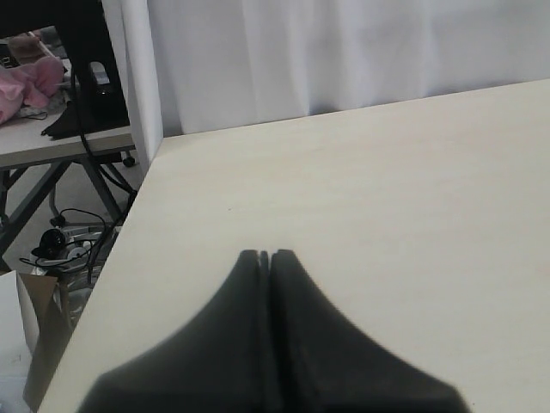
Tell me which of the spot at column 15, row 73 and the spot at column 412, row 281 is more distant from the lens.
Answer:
The spot at column 15, row 73
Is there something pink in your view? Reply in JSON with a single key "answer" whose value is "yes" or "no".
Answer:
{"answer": "yes"}
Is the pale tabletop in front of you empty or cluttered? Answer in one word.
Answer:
empty
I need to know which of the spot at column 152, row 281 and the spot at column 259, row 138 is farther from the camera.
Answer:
The spot at column 259, row 138
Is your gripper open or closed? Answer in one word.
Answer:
closed
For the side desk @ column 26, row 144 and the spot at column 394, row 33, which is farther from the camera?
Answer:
The side desk @ column 26, row 144
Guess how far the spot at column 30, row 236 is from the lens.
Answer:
66.8 inches
